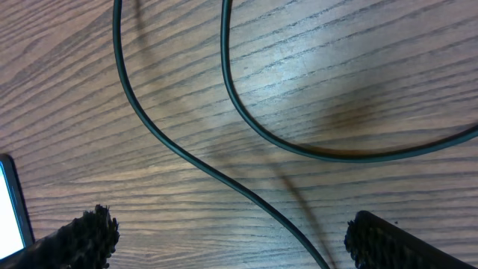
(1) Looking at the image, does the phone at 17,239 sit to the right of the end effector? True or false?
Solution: false
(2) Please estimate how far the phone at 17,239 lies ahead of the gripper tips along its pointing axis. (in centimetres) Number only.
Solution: 9.4
